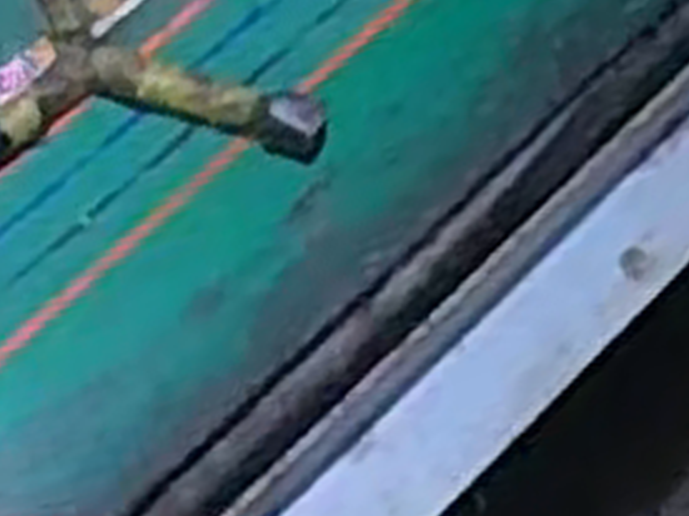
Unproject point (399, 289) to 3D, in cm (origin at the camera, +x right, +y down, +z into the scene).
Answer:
(1.7, 1.0, 60.9)

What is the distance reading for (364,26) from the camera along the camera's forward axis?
63.6 centimetres

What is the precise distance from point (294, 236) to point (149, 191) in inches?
1.89

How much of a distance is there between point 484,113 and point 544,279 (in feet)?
0.197

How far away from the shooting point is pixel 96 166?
0.592m

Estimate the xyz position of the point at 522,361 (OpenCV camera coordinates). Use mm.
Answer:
(53, 32, 592)

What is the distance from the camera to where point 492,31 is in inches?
25.54

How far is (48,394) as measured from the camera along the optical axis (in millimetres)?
564

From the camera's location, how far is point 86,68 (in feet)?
1.964

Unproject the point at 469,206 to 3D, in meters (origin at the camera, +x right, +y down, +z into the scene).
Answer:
(0.040, -0.017, 0.624)

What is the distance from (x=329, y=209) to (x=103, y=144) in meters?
0.074

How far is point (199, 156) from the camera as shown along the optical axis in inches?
23.72

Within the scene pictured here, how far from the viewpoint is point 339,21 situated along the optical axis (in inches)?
25.00

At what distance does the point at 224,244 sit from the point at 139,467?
0.252 feet

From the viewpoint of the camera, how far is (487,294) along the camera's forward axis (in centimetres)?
61.4

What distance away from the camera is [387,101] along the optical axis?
2.054ft
